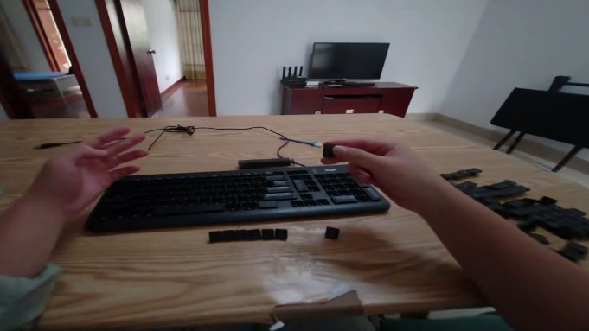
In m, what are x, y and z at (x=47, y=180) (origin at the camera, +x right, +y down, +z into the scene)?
(-0.255, 0.021, 0.236)

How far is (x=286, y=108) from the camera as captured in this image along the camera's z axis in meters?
2.608

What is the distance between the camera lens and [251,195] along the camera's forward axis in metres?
0.406

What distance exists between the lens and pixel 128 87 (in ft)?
7.563

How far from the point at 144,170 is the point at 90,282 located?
274 millimetres

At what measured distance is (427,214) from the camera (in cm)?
30.7

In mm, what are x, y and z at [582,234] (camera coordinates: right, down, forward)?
(360, 113, 424)

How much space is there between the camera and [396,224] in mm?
400

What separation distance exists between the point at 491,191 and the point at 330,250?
1.062 ft

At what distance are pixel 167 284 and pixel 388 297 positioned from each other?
0.723ft

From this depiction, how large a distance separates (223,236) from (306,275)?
111 mm

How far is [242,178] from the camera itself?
44.0 cm

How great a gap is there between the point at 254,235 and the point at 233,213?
5.4 cm

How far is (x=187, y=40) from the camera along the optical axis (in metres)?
5.063

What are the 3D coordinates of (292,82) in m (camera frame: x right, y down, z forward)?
(-0.033, -1.012, 2.438)

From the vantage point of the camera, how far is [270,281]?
0.938 ft

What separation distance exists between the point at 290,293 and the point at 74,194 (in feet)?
0.894

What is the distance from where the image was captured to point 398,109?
8.696 feet
